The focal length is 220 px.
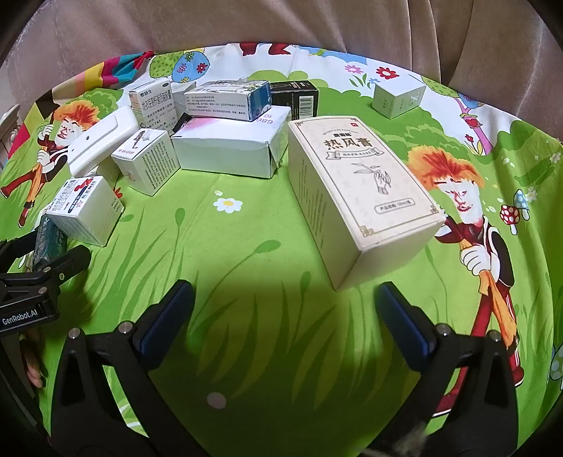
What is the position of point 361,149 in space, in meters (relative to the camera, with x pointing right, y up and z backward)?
(0.042, 0.037, -0.106)

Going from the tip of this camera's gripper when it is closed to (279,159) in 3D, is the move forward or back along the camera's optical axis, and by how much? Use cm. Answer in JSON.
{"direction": "forward", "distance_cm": 3.9}

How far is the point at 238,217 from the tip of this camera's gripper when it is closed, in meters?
0.052

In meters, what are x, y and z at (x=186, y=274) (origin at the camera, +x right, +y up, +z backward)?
(-0.058, -0.032, -0.118)

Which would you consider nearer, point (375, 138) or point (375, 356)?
point (375, 356)

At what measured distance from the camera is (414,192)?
88mm

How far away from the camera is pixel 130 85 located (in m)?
0.333

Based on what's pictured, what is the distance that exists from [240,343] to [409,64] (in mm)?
451

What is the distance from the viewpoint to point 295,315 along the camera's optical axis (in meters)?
0.105

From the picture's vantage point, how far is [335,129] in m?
0.118

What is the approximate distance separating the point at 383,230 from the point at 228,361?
0.310 feet

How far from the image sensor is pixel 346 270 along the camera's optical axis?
0.089m

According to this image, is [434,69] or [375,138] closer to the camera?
[375,138]

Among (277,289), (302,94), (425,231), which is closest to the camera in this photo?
(425,231)

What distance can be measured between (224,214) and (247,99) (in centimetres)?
8.6

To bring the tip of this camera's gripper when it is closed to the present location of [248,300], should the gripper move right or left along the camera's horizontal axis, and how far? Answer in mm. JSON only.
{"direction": "left", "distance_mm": 20}

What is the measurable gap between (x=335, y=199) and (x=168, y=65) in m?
0.519

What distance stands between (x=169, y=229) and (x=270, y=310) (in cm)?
8.9

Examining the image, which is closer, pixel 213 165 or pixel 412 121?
pixel 213 165

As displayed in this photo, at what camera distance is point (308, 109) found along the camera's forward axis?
0.206 meters

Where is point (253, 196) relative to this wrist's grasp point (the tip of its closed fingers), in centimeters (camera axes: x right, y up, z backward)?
(-2.3, 5.4, -2.5)

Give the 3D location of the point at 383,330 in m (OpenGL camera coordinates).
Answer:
(0.054, -0.059, -0.097)

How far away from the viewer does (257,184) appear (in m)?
0.162

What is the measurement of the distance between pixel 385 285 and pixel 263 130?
0.129 meters

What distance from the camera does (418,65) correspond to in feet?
0.832

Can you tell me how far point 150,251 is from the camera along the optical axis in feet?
0.414

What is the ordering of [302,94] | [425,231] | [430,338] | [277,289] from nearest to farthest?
[430,338]
[425,231]
[277,289]
[302,94]
